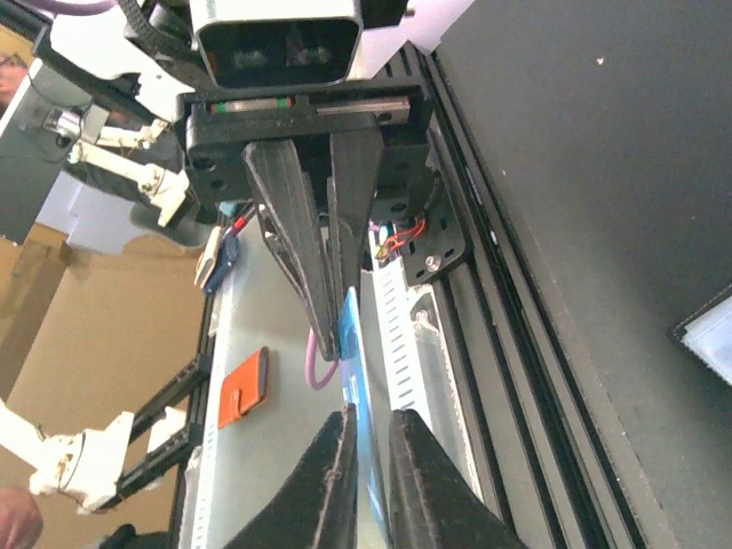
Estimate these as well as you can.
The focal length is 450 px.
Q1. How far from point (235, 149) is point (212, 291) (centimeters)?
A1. It's about 73.7 cm.

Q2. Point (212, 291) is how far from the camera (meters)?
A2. The depth is 0.856 m.

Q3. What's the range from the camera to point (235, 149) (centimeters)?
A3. 16.2 cm from the camera.

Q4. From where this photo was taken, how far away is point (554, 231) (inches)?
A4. The depth is 13.3 in.

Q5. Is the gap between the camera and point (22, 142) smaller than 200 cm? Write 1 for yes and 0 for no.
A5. 1

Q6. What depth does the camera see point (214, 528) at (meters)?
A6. Depth: 0.543 m.

